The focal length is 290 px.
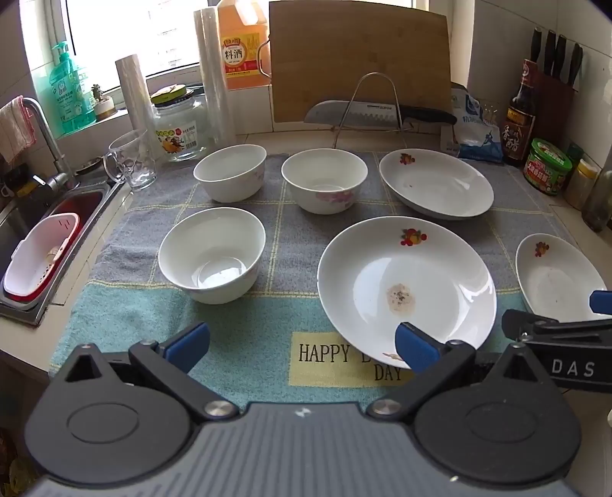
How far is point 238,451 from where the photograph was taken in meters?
0.045

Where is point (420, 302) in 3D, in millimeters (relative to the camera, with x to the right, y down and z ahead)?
(119, 46, 267)

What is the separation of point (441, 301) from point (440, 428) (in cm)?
24.5

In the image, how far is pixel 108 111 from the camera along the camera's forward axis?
0.542 m

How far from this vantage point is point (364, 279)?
29.0cm

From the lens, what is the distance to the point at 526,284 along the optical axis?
0.269m

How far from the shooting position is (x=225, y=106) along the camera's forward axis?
490 millimetres

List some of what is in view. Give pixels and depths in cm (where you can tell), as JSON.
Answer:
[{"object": "cutting board", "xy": [360, 57], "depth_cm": 42.3}, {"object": "sink", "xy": [78, 202], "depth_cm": 48.4}, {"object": "checked towel", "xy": [245, 329], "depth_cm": 26.5}, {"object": "wire rack", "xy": [398, 111]}, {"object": "glass mug", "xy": [132, 159]}, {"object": "jar", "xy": [180, 126], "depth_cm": 45.9}]

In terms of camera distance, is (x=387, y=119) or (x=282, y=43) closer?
(x=282, y=43)

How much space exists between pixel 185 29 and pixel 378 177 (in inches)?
24.95

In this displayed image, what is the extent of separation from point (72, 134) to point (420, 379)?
0.898 m

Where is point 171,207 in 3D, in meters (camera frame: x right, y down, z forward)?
(-0.204, -0.078, 0.407)

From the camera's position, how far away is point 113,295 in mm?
296

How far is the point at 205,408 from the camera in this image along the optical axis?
0.193 ft

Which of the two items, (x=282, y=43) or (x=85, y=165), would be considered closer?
(x=282, y=43)

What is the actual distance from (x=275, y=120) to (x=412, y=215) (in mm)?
300

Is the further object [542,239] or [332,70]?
[332,70]

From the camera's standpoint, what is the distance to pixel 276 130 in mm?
583
